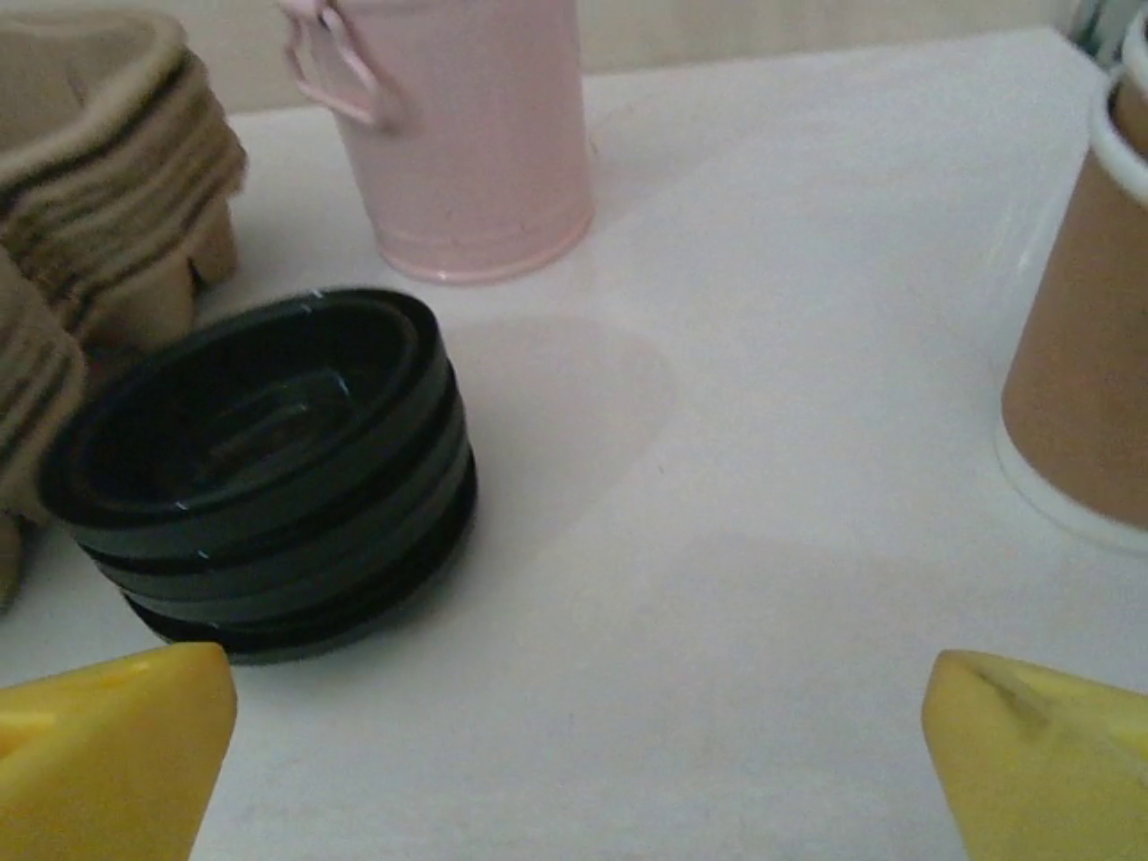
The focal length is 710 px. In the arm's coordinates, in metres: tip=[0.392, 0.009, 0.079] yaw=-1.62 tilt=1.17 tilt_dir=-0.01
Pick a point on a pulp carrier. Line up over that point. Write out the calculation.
Pulp carrier: at (90, 198)
Spot straight below the gripper: (606, 805)
Error right in the image ≈ -0.134 m
Error up in the image ≈ 0.135 m
Image right, in the arm's axes = (cos(yaw), sin(yaw)) = (cos(-1.62), sin(-1.62)) = (-0.049, -0.999)
Image up, in the arm's axes = (-sin(yaw), cos(yaw)) = (0.999, -0.049)
Move = error right * image right + error up * image up = -0.134 * (-0.049, -0.999) + 0.135 * (0.999, -0.049) = (0.141, 0.127) m
New position = tip + move = (0.392, 0.009) + (0.141, 0.127) = (0.533, 0.136) m
Distance to move = sqrt(0.141^2 + 0.127^2) = 0.190 m
Lined up before the move (within 0.02 m)? 0.190 >= 0.02, so no
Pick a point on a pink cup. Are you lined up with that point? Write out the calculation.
Pink cup: at (470, 135)
Spot straight below the gripper: (606, 805)
Error right in the image ≈ -0.035 m
Error up in the image ≈ 0.178 m
Image right, in the arm's axes = (cos(yaw), sin(yaw)) = (cos(-1.62), sin(-1.62)) = (-0.049, -0.999)
Image up, in the arm's axes = (-sin(yaw), cos(yaw)) = (0.999, -0.049)
Move = error right * image right + error up * image up = -0.035 * (-0.049, -0.999) + 0.178 * (0.999, -0.049) = (0.180, 0.026) m
New position = tip + move = (0.392, 0.009) + (0.180, 0.026) = (0.572, 0.035) m
Distance to move = sqrt(0.180^2 + 0.026^2) = 0.182 m
Lined up (within 0.02 m)? 0.182 >= 0.02, so no
